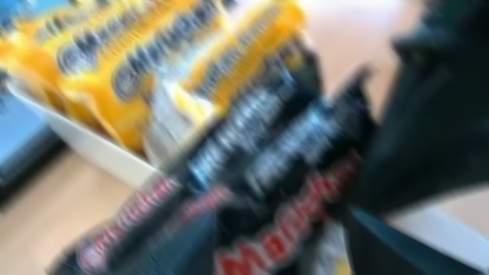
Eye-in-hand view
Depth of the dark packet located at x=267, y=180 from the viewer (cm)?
12.3 centimeters
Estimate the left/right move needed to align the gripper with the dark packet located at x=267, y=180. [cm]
left 0.4 centimeters
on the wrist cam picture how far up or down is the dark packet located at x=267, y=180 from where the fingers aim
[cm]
up 0.7 centimeters
